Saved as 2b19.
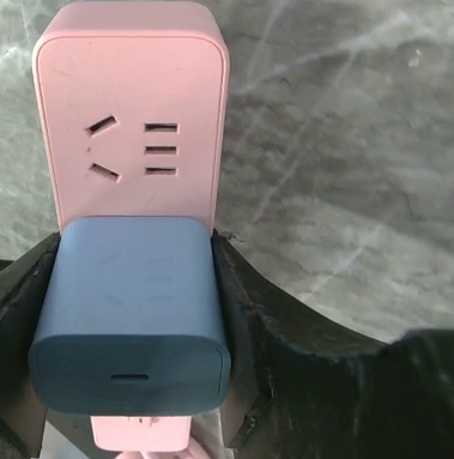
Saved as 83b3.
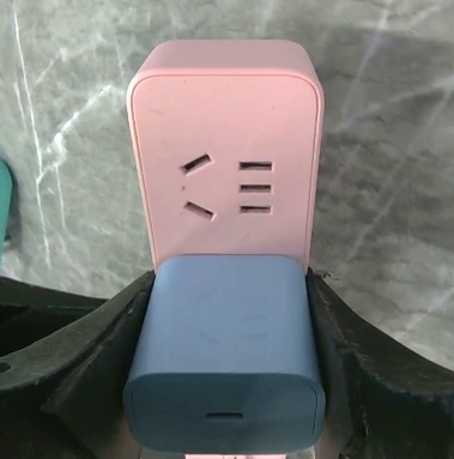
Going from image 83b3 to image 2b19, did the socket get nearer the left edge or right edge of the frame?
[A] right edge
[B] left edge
[B]
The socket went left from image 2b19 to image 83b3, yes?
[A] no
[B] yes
[A]
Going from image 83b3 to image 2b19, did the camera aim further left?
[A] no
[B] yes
[A]
